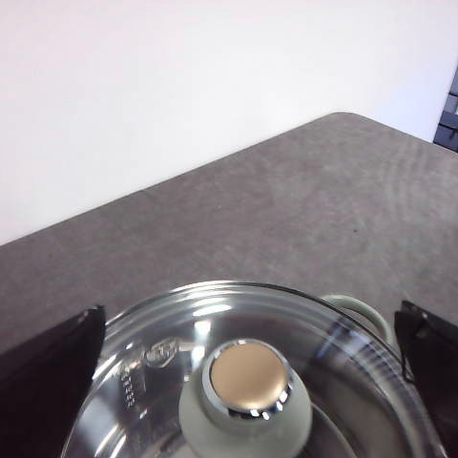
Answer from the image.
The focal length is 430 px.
> How far sideways, vertically and forward or back is the lid at <271, 363> from the tool tip, in meters?
Right: 0.011 m, then down: 0.081 m, then forward: 0.083 m
